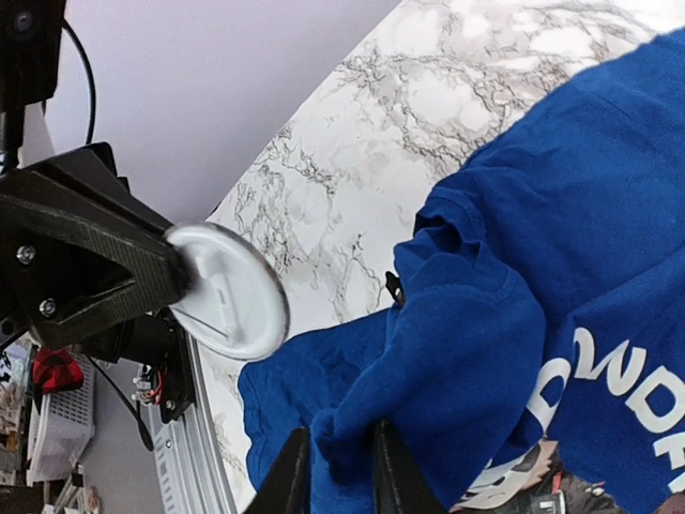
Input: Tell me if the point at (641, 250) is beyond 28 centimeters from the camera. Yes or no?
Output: No
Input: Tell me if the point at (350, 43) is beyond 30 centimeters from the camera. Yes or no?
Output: Yes
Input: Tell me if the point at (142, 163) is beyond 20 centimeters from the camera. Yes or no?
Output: Yes
